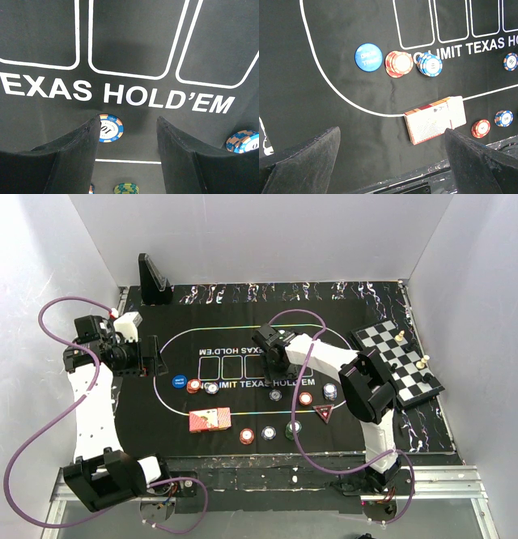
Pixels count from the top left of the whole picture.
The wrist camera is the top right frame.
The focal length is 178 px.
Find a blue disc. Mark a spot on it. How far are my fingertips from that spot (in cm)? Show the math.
Where the fingertips would meet: pixel (391, 132), depth ≈ 14.9 cm
Blue disc: pixel (368, 57), depth ≈ 31.4 cm
Ahead = object depth − fingertip depth = 31.4 − 14.9 = 16.5 cm
Right of the fingertips ≈ -4.2 cm
Down from the fingertips ≈ -11.2 cm
Total distance = √(ahead² + right² + down²) = √(16.5² + (-4.2)² + (-11.2)²) = 20.4 cm
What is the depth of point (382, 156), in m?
0.368
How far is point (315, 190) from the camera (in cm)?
10.5
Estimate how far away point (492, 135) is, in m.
0.436
